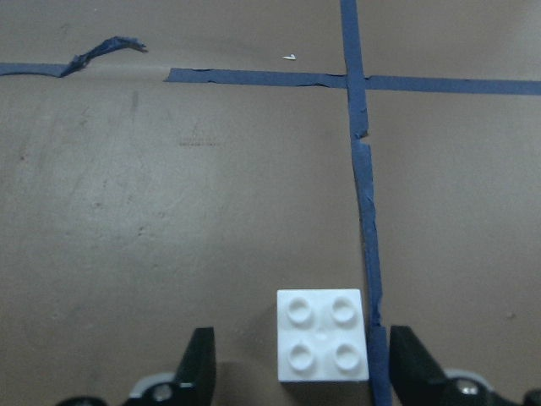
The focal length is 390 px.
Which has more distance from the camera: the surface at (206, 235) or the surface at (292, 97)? The surface at (292, 97)
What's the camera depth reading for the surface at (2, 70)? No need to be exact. 9 inches
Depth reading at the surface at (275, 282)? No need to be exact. 7 inches
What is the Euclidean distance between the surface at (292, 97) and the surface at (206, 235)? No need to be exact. 4 inches
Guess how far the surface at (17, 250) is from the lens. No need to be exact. 7 inches
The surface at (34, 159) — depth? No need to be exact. 8 inches
